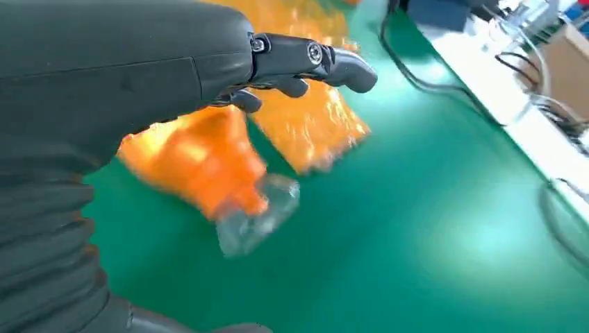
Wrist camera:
**Question:** Compute the norm of the vector from the point at (343, 30) to the point at (496, 24). Use inches. Tell me briefly.
**Answer:** I'd say 18.6 inches.

**Question:** How do the point at (535, 20) and the point at (343, 30) compare, which is closer to the camera? Tell me briefly.
**Answer:** The nearer one is the point at (343, 30).

**Question:** For this image, determine the depth of the point at (520, 24). Use inches. Tell me briefly.
**Answer:** Looks like 25.1 inches.

**Question:** From this vantage point, how far off is the point at (496, 24)? Use inches. Tell me briefly.
**Answer:** Estimated at 26.4 inches.

